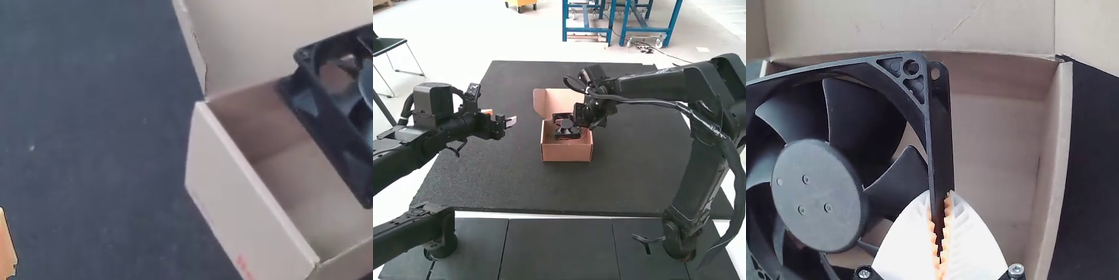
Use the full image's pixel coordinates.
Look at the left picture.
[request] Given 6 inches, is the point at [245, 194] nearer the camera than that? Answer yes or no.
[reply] No.
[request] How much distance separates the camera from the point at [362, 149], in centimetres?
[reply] 29.1 centimetres.
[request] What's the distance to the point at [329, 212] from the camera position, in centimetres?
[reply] 39.1 centimetres.
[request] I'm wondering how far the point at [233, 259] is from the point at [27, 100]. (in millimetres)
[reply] 217 millimetres.
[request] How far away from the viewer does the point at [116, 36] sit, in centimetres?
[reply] 50.0 centimetres.
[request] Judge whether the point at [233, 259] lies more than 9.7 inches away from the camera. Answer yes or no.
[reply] Yes.
